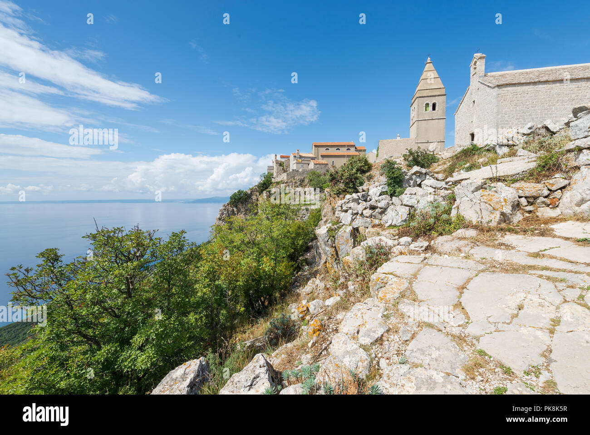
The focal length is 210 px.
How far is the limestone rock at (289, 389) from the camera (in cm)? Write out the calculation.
Edges: (280, 391), (302, 391)
True size: about 31.6 cm
Apparent size = 302 - 280 = 22 px
Depth = focal length * true size / apparent size = 210 * 31.6 / 22 = 301.6 cm
